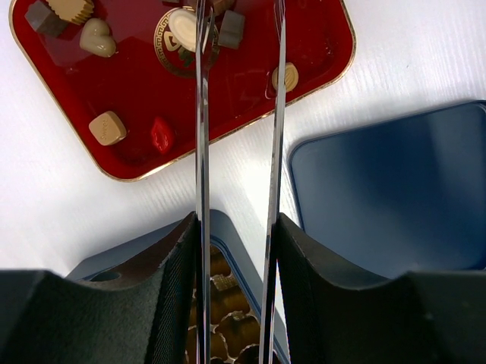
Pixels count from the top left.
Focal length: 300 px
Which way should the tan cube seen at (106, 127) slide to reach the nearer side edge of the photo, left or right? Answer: left
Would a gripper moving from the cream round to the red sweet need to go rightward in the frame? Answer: no
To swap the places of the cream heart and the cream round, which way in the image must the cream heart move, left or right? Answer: right
